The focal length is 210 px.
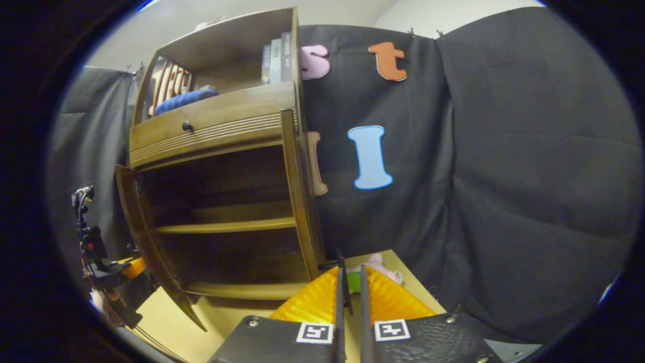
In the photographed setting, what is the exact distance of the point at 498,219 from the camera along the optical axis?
561 mm

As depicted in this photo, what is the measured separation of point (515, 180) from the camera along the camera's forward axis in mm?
473

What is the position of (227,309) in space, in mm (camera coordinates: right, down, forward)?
(-362, 509, 516)

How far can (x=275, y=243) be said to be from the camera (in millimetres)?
858

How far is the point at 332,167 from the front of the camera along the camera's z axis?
848 mm

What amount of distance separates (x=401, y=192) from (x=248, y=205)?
0.671m

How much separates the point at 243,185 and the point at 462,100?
1095mm

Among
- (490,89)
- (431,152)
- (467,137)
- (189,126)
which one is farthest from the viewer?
(431,152)

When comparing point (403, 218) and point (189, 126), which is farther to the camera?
point (403, 218)

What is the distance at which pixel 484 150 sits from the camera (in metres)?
0.635

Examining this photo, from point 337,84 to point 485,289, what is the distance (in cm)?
132.1

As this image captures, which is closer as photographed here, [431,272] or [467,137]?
[467,137]

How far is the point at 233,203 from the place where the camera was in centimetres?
77.1

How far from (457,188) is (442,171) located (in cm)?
13.1

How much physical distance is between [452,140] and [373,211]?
22.87 inches

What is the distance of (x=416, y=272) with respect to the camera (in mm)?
949

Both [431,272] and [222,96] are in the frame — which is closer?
[222,96]

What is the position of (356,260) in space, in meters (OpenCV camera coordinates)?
(0.141, 0.398, 0.808)

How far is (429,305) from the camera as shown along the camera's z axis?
16.17 inches

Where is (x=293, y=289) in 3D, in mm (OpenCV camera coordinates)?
(-104, 395, 558)

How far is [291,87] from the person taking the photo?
416 millimetres

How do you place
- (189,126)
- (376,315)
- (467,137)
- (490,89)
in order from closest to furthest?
1. (376,315)
2. (189,126)
3. (490,89)
4. (467,137)

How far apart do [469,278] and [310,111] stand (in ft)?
4.075
